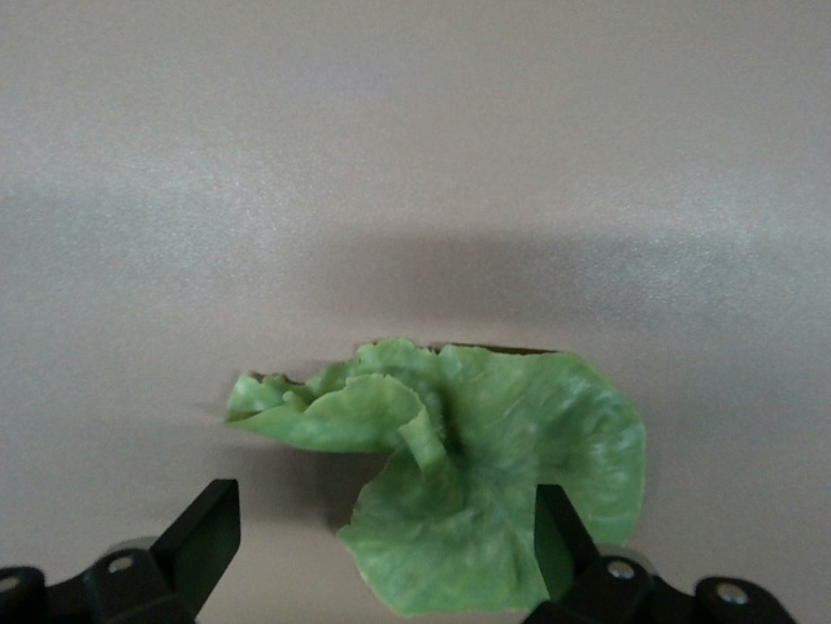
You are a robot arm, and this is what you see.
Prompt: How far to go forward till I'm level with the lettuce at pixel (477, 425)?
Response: 1.1 centimeters

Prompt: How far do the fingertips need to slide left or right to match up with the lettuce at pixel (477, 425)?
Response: Right by 3.0 centimeters

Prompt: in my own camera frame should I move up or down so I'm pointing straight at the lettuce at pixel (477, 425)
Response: Up

